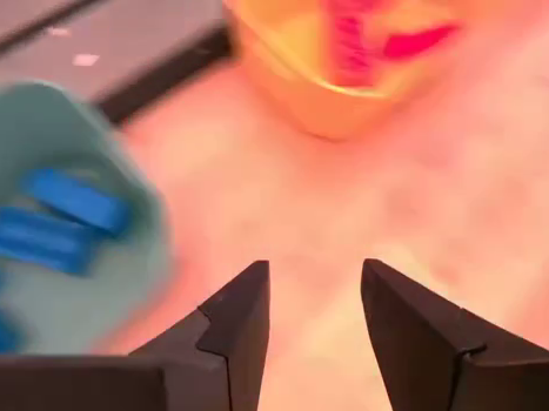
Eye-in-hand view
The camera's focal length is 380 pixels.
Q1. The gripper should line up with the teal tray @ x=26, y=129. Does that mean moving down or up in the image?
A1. up

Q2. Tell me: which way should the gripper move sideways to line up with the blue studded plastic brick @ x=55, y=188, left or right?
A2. left

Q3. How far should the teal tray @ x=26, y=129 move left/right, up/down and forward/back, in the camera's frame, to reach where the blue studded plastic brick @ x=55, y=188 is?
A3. right: 0.6 cm, then down: 3.4 cm, then forward: 2.0 cm

